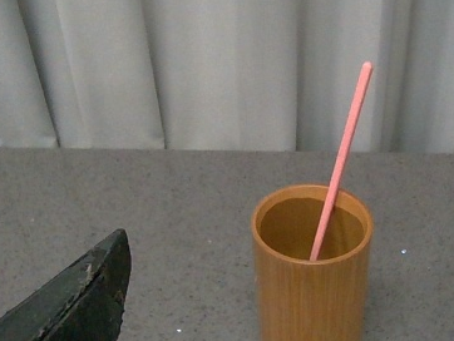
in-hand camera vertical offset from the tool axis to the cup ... 18.8 centimeters down.
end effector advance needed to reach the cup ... 14.9 centimeters.
